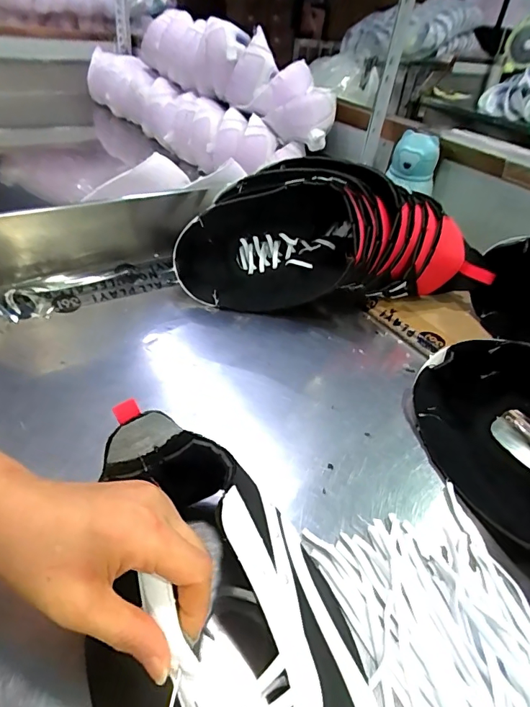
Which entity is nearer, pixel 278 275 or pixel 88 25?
pixel 278 275

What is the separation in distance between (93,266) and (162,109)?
24.79 inches

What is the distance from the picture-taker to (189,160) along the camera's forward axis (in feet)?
3.29

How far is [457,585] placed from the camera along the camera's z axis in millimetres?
312

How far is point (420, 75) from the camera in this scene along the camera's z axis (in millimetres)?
2295

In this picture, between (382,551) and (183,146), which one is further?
(183,146)

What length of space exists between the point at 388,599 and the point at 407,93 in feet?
8.82

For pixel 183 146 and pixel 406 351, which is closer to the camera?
pixel 406 351

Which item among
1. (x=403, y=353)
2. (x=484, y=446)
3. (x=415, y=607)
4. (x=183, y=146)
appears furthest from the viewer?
(x=183, y=146)

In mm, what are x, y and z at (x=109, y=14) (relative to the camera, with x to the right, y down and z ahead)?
(-549, -1193, 1548)

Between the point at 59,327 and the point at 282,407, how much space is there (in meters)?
0.29

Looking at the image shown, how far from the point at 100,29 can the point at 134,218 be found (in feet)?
4.37

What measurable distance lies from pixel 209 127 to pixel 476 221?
53.2 centimetres

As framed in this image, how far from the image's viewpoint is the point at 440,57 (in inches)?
89.87

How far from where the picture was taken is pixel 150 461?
31.1 centimetres

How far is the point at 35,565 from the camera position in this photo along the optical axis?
20.9 cm

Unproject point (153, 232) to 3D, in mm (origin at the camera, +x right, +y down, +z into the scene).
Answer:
(-181, -198, 716)

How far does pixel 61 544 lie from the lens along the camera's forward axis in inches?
8.28

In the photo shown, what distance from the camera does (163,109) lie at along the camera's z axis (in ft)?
3.41

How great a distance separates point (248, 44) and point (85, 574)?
98.0 cm

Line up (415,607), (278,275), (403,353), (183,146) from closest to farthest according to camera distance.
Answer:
(415,607), (403,353), (278,275), (183,146)

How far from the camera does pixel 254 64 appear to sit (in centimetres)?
86.1

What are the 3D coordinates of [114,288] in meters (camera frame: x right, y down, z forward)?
(-0.204, -0.088, 0.594)
